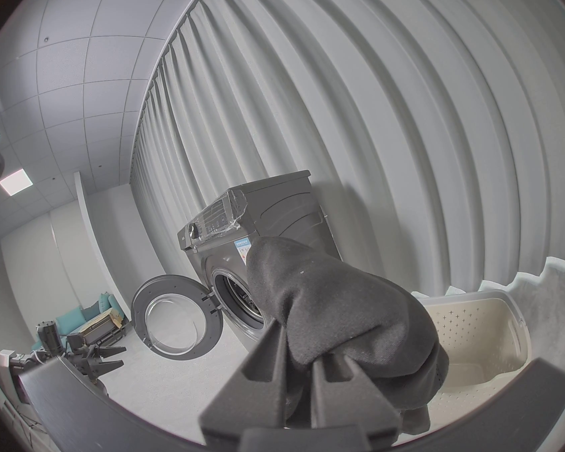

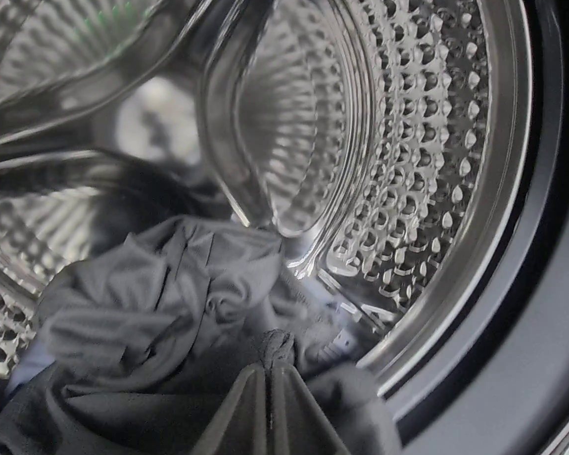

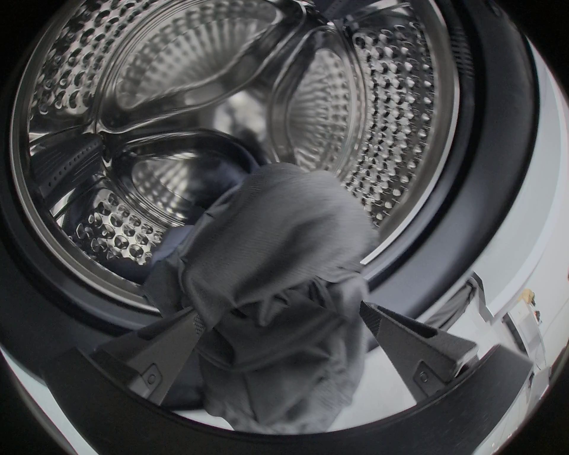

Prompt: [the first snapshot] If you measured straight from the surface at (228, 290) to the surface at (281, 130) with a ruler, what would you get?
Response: 0.871 m

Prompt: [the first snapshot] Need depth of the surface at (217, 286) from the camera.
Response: 0.744 m

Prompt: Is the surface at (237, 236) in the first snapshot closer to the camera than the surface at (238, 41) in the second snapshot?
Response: no

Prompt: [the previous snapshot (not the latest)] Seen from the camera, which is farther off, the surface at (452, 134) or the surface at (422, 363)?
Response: the surface at (452, 134)

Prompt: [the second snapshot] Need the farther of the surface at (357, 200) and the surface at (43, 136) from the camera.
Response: the surface at (357, 200)

